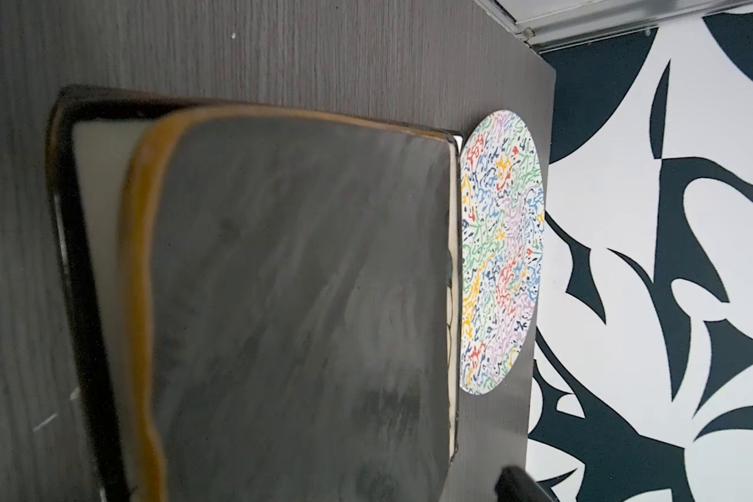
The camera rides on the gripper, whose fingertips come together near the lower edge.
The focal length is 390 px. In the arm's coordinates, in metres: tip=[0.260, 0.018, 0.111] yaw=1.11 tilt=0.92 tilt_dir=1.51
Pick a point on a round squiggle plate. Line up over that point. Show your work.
Round squiggle plate: at (502, 185)
Where the gripper would land: (155, 379)
Offset right in the picture ≈ 0.335 m
Offset up in the picture ≈ 0.080 m
Picture right, in the arm's axes = (cos(yaw), sin(yaw)) = (cos(1.11), sin(1.11)) = (0.445, 0.896)
Picture up, in the arm's axes = (-sin(yaw), cos(yaw)) = (-0.896, 0.445)
Move = offset right · picture right + offset up · picture up = 0.335 · (0.445, 0.896) + 0.080 · (-0.896, 0.445) = (0.077, 0.336) m
New position = tip + move = (0.260, 0.018) + (0.077, 0.336) = (0.337, 0.354) m
Distance to move = √(0.077² + 0.336²) = 0.345 m
Lined up before moving (within 0.02 m)? 0.345 ≥ 0.02, so no
